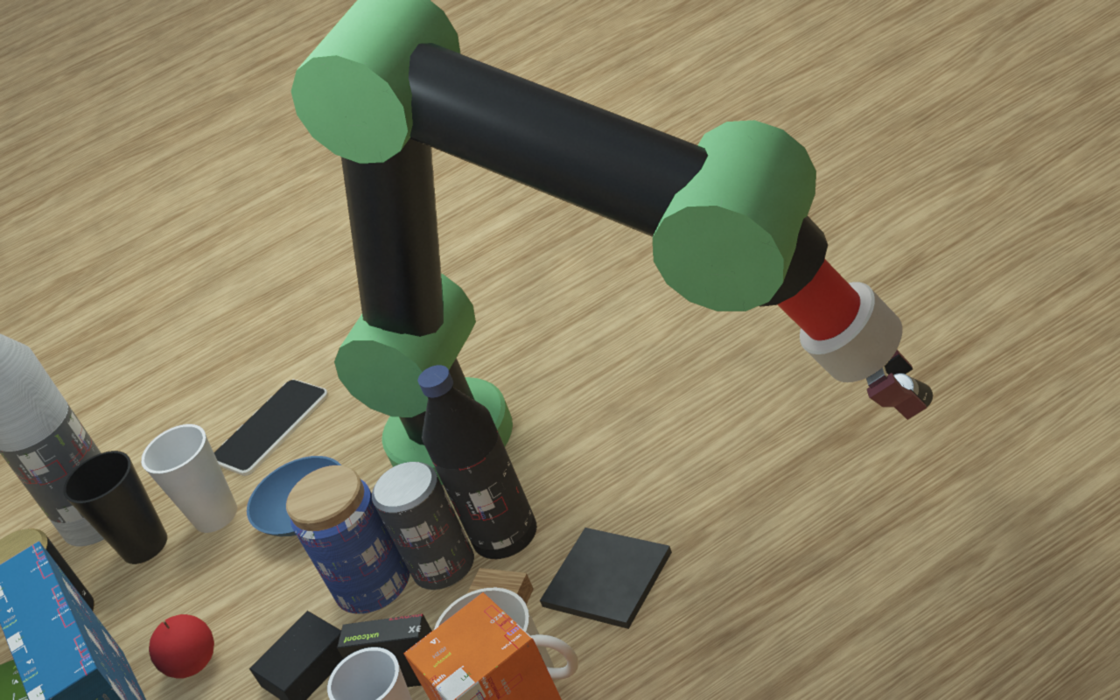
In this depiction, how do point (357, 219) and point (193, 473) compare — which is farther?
point (193, 473)

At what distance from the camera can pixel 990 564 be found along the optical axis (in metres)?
1.224

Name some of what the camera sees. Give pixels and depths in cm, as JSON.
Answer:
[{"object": "cup", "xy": [192, 478], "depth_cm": 150.0}, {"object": "can", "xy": [423, 525], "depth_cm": 133.1}]

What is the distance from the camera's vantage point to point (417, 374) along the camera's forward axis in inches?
55.27

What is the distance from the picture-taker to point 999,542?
4.066 ft

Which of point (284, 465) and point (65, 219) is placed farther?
point (65, 219)

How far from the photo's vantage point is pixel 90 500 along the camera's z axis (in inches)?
58.03

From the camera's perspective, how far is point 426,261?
1.354 m

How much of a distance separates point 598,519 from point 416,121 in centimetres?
45.1

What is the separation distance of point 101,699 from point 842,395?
2.513ft

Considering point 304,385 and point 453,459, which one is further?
point 304,385

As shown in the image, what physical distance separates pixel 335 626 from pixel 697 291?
0.500 meters

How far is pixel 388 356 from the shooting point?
1401mm

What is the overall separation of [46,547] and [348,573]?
34.2 centimetres

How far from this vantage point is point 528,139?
115.6 cm

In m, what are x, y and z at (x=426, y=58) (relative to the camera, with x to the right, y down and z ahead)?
(-0.113, -0.248, 1.188)

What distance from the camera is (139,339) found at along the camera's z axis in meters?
1.911

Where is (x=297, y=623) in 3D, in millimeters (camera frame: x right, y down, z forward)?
(-257, 267, 1367)
